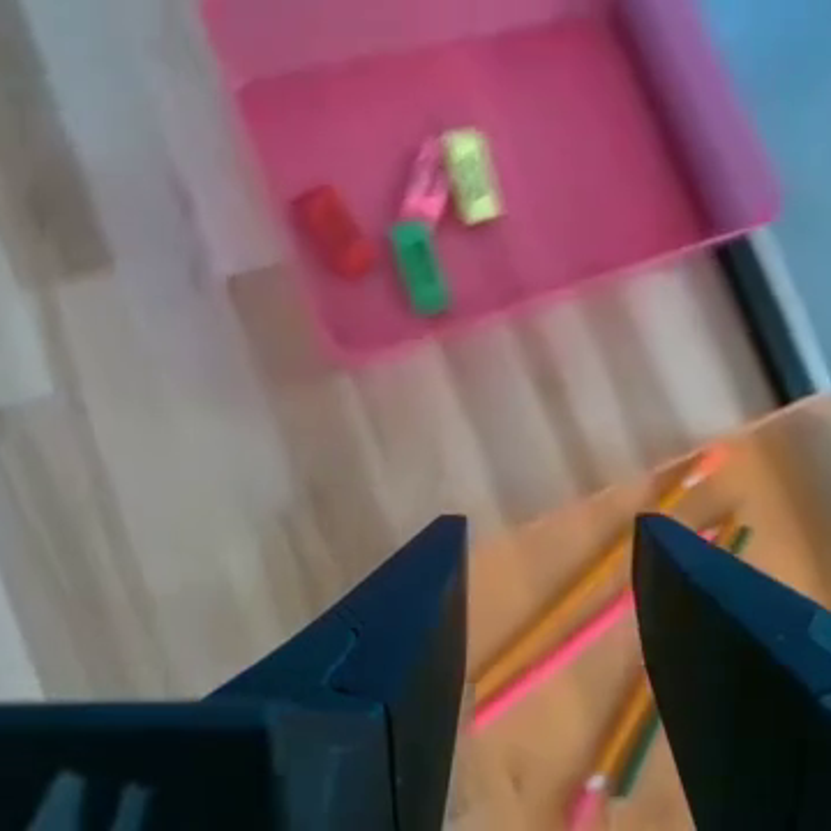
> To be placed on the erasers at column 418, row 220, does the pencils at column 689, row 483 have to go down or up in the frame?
up
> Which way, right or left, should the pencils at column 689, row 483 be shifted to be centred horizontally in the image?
left
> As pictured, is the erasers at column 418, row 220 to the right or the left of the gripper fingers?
left
